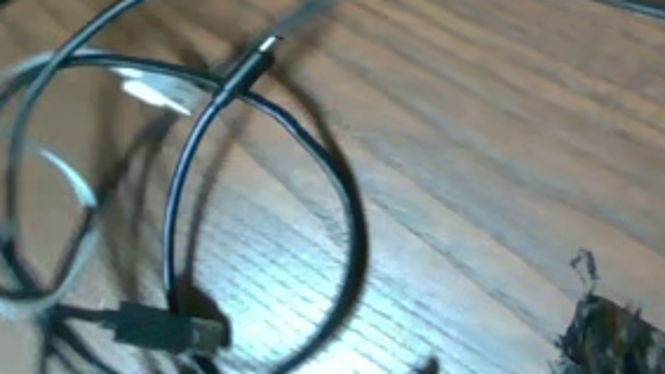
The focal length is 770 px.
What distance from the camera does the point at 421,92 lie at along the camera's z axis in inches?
10.16

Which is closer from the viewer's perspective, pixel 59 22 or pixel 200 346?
pixel 200 346

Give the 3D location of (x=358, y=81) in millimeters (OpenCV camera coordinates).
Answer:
(8, -37, 266)

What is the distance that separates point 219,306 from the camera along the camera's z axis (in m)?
0.292

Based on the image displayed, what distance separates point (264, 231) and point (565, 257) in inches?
4.02

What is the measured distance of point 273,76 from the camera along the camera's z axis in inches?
10.95

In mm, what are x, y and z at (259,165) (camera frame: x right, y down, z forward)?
(-27, -8, 282)

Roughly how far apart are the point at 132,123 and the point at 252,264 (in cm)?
7.6

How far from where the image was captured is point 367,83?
26.5cm

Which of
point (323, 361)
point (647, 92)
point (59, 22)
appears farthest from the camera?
point (59, 22)

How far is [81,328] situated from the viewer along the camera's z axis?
0.318 m

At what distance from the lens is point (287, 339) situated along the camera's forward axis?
0.924ft

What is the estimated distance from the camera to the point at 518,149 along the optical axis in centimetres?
24.8

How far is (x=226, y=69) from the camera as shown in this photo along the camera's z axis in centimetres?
28.5

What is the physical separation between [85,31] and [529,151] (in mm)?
180

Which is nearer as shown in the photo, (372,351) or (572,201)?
(572,201)

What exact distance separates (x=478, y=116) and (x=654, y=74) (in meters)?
0.052

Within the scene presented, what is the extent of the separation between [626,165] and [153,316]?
17.1 centimetres

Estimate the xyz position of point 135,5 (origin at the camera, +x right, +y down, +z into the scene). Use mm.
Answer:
(-80, -74, 299)

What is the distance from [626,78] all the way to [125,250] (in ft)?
0.636

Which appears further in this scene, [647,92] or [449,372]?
[449,372]

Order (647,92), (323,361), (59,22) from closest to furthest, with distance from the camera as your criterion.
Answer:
(647,92) < (323,361) < (59,22)

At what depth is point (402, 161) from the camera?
10.31 inches
